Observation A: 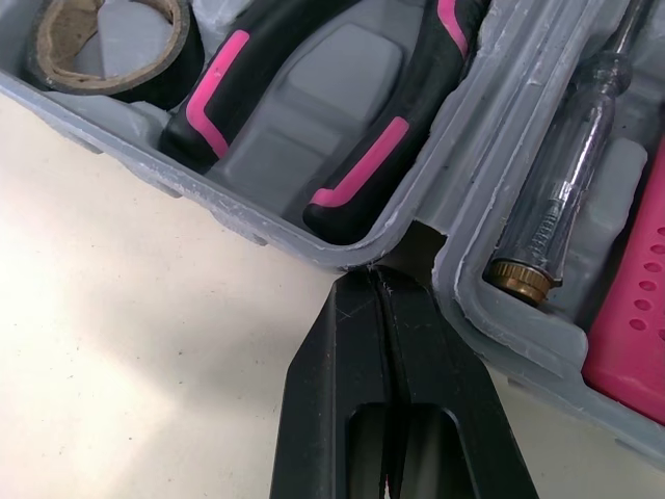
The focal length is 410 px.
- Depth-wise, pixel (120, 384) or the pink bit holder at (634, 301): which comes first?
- The pink bit holder at (634, 301)
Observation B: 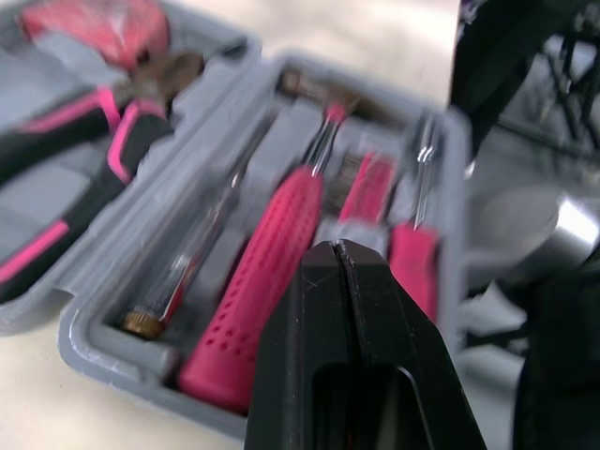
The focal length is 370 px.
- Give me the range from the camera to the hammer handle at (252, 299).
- Approx. 12.2cm
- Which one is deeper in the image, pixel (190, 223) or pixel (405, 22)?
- Pixel (405, 22)
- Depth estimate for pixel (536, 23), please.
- Approx. 90.7cm
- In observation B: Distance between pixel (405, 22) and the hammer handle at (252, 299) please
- Approx. 31.3cm
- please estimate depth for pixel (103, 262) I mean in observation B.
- Approx. 12.2cm
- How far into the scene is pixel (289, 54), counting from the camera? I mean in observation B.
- Approx. 21.6cm
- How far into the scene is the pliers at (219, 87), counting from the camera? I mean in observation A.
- Approx. 9.7cm
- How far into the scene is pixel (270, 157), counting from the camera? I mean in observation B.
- Approx. 16.7cm
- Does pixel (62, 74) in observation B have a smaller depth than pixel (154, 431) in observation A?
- No
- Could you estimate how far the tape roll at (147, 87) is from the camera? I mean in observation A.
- Approx. 10.2cm
